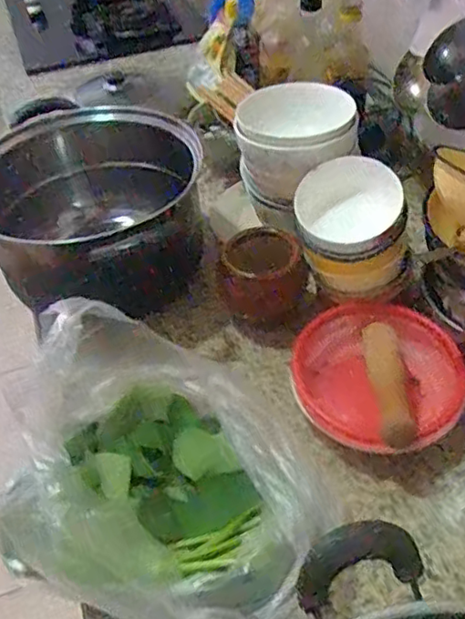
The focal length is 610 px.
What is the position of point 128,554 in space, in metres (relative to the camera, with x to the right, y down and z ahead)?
(-0.080, 0.190, 0.493)

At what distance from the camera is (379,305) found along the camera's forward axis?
682 mm

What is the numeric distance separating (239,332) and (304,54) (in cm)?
45.0

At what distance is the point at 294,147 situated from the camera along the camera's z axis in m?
0.686

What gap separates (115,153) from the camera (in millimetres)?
909

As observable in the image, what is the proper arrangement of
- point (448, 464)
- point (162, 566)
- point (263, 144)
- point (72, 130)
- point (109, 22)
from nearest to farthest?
point (162, 566), point (448, 464), point (263, 144), point (72, 130), point (109, 22)

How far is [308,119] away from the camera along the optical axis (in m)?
0.700

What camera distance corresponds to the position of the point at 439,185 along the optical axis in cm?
59.7

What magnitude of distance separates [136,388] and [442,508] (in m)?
0.326

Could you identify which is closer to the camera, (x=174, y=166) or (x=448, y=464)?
(x=448, y=464)

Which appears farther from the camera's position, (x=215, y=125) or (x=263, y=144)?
(x=215, y=125)

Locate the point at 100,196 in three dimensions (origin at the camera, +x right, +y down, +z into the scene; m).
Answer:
(-0.199, -0.172, 0.934)

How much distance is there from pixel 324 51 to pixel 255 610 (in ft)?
2.467

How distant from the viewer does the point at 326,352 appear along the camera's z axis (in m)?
0.691

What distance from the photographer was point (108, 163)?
0.913 m

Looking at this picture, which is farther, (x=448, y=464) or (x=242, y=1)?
(x=242, y=1)

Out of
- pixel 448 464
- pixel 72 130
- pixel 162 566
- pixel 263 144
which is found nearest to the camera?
pixel 162 566

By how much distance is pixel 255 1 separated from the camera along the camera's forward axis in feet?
3.359

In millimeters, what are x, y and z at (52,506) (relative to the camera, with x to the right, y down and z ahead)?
(-136, 149, 483)

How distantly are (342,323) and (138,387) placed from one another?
0.771ft

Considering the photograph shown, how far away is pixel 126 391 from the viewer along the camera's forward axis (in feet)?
2.155

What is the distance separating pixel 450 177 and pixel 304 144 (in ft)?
0.571

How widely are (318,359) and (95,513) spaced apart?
30.4 centimetres
